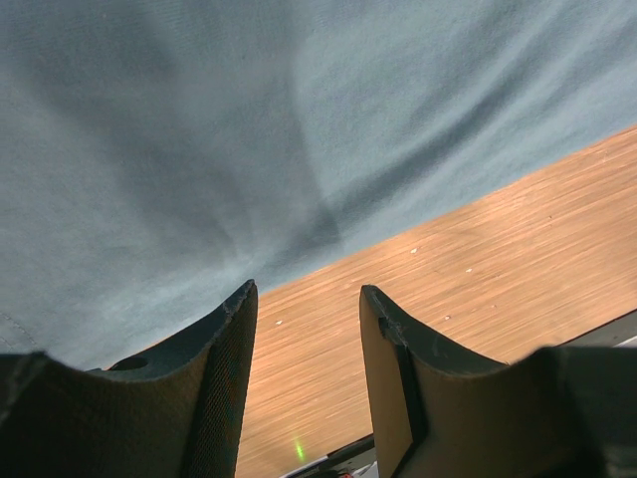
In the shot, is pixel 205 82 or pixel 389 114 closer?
pixel 205 82

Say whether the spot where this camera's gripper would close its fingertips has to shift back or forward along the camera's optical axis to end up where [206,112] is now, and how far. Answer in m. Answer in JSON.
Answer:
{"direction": "back", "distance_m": 0.033}

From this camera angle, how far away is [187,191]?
13.4 centimetres

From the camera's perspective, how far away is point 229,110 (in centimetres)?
11.8

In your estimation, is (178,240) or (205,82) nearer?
(205,82)

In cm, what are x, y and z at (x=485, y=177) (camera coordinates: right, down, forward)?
(8.0, -3.0, 18.7)

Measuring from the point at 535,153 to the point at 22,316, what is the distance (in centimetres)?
23.2

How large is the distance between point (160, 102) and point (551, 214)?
8.94 inches

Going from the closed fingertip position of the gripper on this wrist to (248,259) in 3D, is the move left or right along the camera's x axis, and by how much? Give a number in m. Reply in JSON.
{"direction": "left", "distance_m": 0.027}

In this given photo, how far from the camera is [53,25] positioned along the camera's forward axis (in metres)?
0.089

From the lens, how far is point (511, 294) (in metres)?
0.302

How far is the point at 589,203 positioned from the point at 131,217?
0.858 feet

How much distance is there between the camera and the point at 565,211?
0.241 meters

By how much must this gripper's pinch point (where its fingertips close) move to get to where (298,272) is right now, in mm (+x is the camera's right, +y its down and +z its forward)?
(-7, -3, 37)

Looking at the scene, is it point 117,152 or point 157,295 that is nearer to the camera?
point 117,152

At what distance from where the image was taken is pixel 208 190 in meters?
0.136

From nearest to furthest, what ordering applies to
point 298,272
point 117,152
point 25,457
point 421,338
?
point 25,457 < point 421,338 < point 117,152 < point 298,272

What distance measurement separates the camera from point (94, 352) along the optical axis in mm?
174

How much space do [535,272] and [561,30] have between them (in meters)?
0.193

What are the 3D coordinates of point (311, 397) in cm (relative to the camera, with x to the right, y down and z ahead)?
(-0.7, 12.1, 30.2)

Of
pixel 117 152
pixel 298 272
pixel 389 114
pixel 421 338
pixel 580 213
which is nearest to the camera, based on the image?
pixel 421 338

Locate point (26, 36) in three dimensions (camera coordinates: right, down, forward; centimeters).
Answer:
(-6.7, -4.7, 8.9)

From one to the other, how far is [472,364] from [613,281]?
15.72 inches

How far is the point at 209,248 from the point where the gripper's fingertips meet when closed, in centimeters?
4.4

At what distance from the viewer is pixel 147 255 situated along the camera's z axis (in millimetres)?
147

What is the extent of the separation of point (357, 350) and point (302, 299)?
0.089 metres

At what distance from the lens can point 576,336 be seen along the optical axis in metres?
0.472
